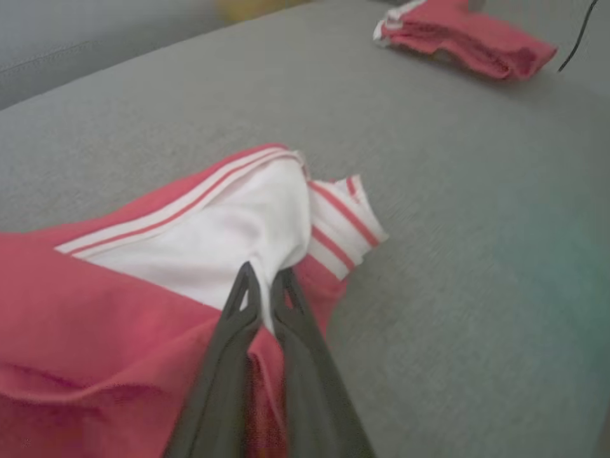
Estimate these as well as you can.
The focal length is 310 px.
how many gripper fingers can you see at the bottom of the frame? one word Two
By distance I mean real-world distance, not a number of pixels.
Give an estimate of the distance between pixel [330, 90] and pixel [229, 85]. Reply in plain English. Roughly 9.0 cm.
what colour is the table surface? grey
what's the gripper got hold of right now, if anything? a red and white garment
